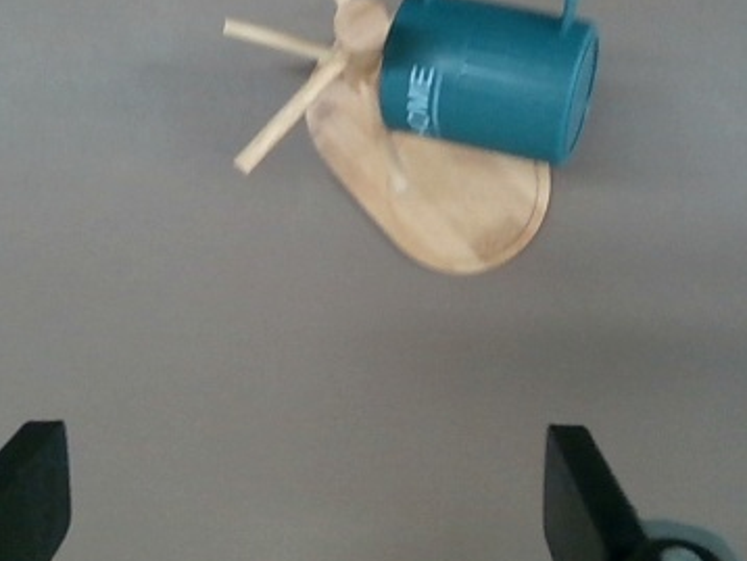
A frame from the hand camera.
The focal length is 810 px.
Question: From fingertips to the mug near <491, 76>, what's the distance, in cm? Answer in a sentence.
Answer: The distance from the fingertips to the mug near <491, 76> is 26.8 centimetres.

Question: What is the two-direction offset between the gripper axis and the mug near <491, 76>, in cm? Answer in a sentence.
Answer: To line the gripper up with the mug near <491, 76> in its own frame, it should move 7.6 centimetres right and 8.6 centimetres up.

